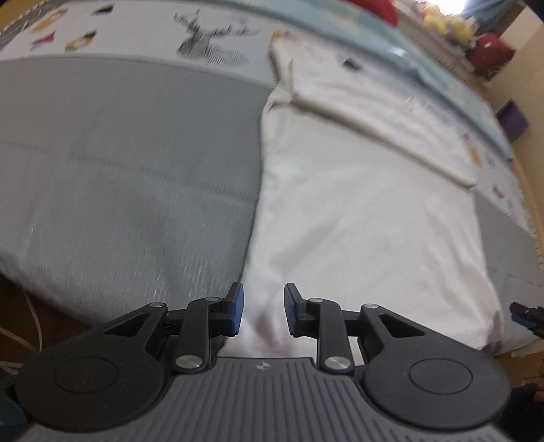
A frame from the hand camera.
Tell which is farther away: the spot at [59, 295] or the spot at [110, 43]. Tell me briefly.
The spot at [110, 43] is further.
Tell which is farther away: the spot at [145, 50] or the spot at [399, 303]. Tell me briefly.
The spot at [145, 50] is further.
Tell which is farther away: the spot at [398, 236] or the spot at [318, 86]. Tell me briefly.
The spot at [318, 86] is further.
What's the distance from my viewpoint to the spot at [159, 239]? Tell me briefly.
The spot at [159, 239] sits about 19.9 cm away.
